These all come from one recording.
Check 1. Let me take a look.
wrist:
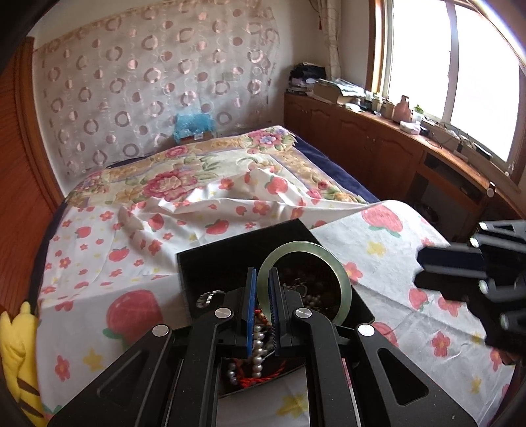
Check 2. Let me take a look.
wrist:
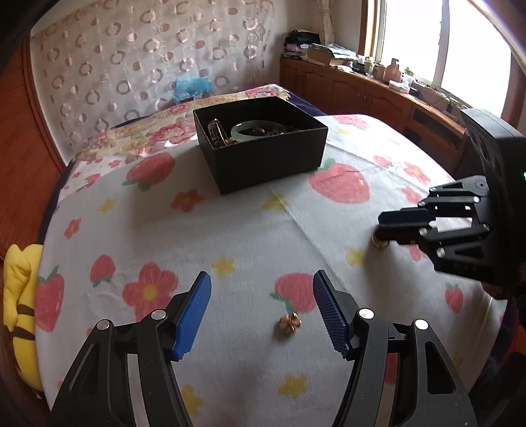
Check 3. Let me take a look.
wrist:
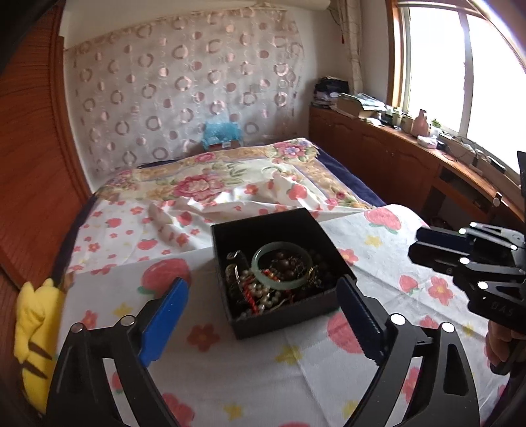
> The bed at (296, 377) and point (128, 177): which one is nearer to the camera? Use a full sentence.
Between the bed at (296, 377) and point (128, 177), the one that comes first in depth is the bed at (296, 377).
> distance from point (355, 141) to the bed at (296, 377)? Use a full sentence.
distance from point (355, 141) to the bed at (296, 377) is roughly 175.6 cm
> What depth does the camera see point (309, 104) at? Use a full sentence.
Looking through the camera, point (309, 104) is about 189.7 cm away.
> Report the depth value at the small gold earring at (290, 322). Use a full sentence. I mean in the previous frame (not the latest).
Looking through the camera, the small gold earring at (290, 322) is about 12.4 cm away.
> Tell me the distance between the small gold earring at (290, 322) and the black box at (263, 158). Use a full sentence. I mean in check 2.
The estimated distance from the black box at (263, 158) to the small gold earring at (290, 322) is 14.8 cm.
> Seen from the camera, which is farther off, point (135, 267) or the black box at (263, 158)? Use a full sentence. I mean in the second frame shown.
Of point (135, 267) and the black box at (263, 158), the one farther from the camera is the black box at (263, 158).
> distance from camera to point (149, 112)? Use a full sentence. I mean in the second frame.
As far as I can tell, point (149, 112) is 150.5 cm from the camera.
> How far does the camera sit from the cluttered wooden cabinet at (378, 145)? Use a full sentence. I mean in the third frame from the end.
The depth of the cluttered wooden cabinet at (378, 145) is 114.3 cm.
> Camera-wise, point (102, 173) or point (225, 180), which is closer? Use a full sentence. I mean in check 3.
Depth-wise, of point (102, 173) and point (225, 180), the nearer is point (225, 180).
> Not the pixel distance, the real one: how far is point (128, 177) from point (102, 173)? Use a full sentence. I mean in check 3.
distance from point (128, 177) to point (102, 173) is roughly 98.5 cm
